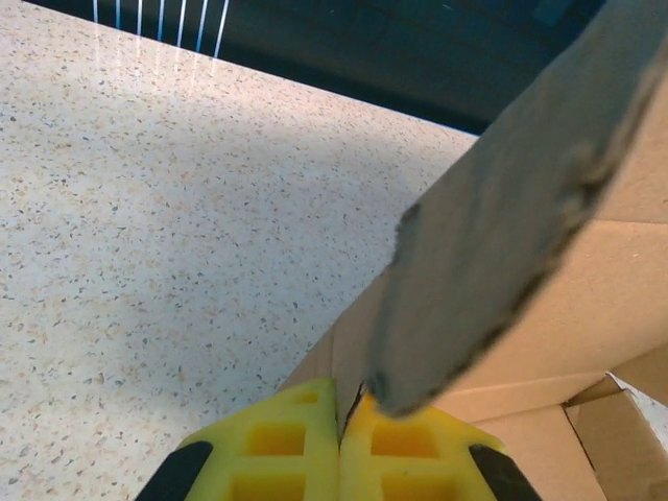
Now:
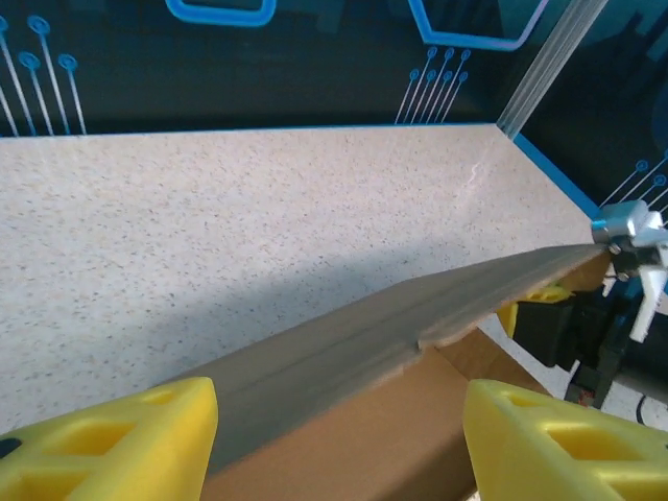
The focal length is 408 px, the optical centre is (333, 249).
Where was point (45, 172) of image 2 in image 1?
[165, 89]
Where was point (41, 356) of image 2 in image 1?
[113, 349]
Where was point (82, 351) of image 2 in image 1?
[170, 357]
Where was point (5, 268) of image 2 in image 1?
[92, 202]
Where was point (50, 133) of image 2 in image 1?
[178, 40]
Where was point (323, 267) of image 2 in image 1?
hidden
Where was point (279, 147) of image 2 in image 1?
[431, 145]
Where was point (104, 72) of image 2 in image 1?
out of view
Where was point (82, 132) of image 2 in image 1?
[214, 53]
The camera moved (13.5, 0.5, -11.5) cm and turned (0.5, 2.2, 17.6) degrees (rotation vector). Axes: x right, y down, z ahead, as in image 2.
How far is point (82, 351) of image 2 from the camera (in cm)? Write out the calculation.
Match in image 1: (170, 357)
Lens distortion: small
Without the rotation = (170, 357) rotated by (-0.5, -2.2, -17.6) degrees = (193, 410)
Disparity in x = 193 - 82 = 111 px
Pixels from centre = 193 - 333 = -140 px
Depth = (focal length × move right - pixels from centre × move ahead) / disparity = (408 × 13.5 - (-140) × (-11.5)) / 111 = (5508 - 1610) / 111 = 3898 / 111 = 35.1 cm
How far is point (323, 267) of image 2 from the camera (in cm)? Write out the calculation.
Match in image 1: hidden, so can't triangulate
Depth by eye ≈ 47.3 cm
